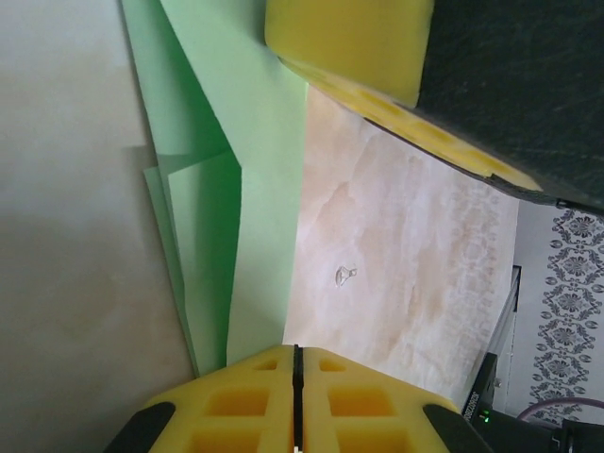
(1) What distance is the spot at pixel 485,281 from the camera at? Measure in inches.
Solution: 13.5 inches
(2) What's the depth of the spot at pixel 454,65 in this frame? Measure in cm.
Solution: 5.1 centimeters
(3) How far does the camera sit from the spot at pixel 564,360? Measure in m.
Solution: 0.574 meters
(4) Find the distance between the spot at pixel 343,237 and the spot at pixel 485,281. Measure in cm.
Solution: 27.6 centimeters
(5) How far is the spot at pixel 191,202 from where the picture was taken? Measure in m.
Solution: 0.071 meters
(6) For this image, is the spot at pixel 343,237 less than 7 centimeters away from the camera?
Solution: Nope
